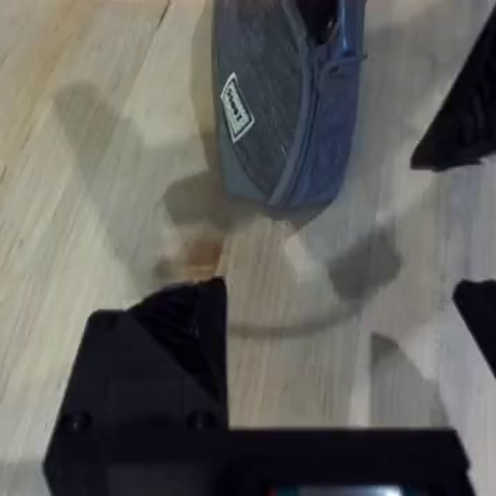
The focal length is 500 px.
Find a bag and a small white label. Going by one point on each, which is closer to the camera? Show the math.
Bag: pixel (290, 57), depth: about 26.0 cm
Small white label: pixel (240, 119), depth: about 29.6 cm
Compare the depths: 26.0 < 29.6
Closer to the camera: bag
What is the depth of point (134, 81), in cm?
35.5
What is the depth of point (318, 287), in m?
0.305
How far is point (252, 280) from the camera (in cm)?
30.3
